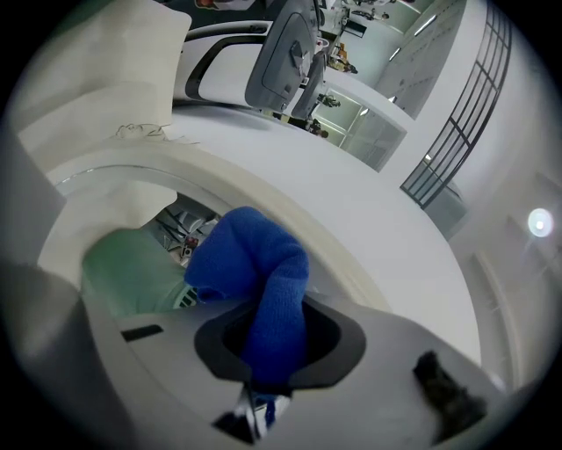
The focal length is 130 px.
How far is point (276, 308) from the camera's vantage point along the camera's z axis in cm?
7.5

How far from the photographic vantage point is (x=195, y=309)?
66 millimetres

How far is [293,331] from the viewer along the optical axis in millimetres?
66

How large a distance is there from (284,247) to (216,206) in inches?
4.74

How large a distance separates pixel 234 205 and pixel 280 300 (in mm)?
120

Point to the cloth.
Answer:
[262, 289]

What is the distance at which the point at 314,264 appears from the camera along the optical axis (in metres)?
0.119

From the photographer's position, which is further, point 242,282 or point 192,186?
point 192,186

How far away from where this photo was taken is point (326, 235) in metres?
0.137

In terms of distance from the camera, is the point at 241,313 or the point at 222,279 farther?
the point at 222,279

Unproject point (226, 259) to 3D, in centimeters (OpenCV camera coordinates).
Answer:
(-4.5, 2.8, 10.2)

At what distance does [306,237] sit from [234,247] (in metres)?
0.066

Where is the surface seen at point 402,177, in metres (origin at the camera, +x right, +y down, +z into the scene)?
(1.950, -0.774, 1.652)

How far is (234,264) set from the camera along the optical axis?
0.336 ft

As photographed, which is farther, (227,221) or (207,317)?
(227,221)

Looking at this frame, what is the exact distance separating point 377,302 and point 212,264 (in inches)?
5.98

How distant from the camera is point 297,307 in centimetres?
7.6

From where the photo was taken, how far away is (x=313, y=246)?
0.402 feet
